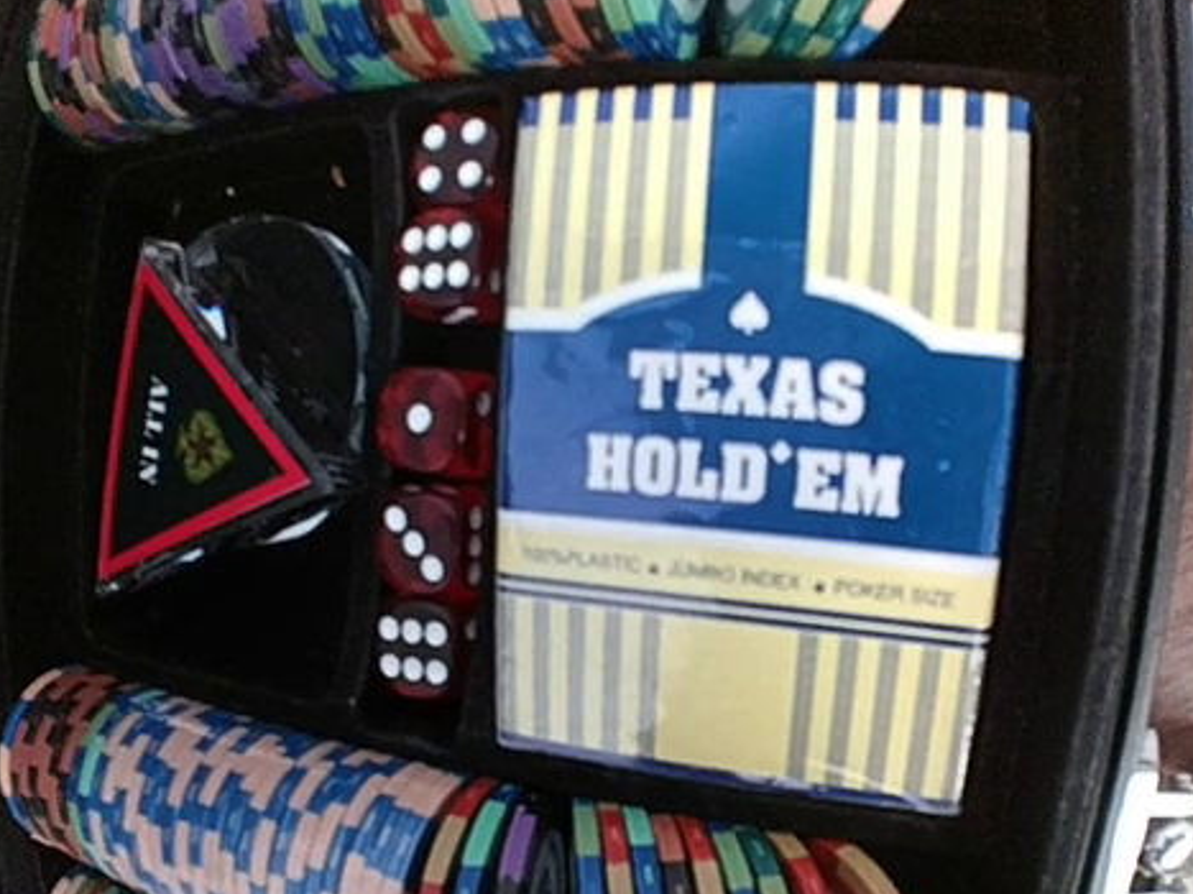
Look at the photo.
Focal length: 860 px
sensor-to-blue-and-yellow card box distance (centimeters)	9.8
the blue-and-yellow card box width (centimeters)	6.4
